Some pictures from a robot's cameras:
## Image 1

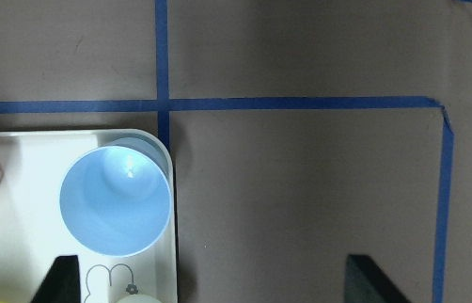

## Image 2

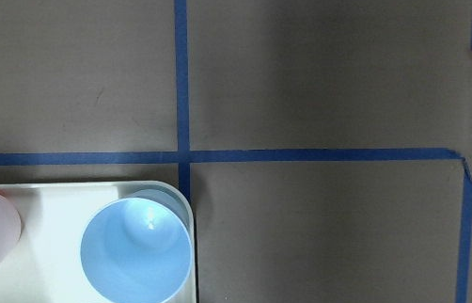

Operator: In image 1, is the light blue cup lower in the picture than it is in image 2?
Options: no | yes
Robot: no
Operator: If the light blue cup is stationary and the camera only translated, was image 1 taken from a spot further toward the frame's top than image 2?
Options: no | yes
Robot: no
